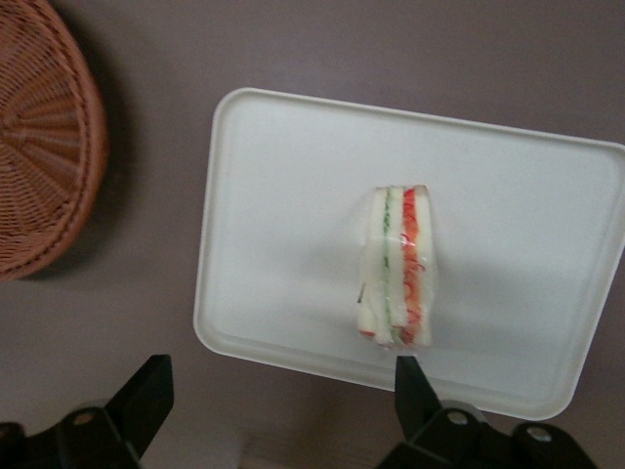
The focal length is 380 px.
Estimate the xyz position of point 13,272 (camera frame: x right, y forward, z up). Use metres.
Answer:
(-0.289, 0.360, -0.031)

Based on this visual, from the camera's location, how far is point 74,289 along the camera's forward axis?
415 mm

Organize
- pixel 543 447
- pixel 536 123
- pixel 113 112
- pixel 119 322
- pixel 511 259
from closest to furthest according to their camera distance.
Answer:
pixel 543 447 → pixel 536 123 → pixel 511 259 → pixel 113 112 → pixel 119 322

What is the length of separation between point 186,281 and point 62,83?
223 millimetres

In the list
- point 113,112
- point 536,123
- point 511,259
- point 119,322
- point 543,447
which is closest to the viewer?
point 543,447

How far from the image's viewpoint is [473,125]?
0.327m

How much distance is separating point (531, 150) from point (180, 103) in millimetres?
323

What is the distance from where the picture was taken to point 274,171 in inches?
14.19

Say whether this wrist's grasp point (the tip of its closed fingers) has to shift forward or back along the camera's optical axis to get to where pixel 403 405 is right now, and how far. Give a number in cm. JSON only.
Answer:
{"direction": "back", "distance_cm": 3.1}

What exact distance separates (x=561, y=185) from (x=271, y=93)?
0.880 feet

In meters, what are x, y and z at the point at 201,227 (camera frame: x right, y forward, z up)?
(-0.114, 0.381, 0.013)

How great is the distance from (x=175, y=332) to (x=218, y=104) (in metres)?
0.242

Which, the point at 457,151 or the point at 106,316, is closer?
the point at 457,151

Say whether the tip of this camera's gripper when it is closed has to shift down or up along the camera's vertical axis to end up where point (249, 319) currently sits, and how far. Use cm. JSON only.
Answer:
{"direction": "down", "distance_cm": 3.1}

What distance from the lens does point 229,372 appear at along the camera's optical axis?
0.409 meters

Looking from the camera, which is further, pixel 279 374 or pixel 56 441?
pixel 279 374

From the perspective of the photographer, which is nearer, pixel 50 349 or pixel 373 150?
pixel 373 150

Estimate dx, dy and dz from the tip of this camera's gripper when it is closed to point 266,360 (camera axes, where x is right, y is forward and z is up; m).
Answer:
(-0.039, 0.232, -0.074)

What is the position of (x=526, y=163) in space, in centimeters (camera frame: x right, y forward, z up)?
(18.5, 32.9, 6.6)

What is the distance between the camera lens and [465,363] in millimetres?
369

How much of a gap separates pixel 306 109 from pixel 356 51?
0.066m

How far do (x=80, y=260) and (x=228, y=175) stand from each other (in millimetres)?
193

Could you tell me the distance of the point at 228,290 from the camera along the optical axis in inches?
15.38

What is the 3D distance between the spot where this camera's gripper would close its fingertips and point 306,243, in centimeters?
21.2

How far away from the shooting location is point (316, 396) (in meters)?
0.400

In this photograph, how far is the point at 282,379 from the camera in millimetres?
402

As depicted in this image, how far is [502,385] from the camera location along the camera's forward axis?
36.8 cm
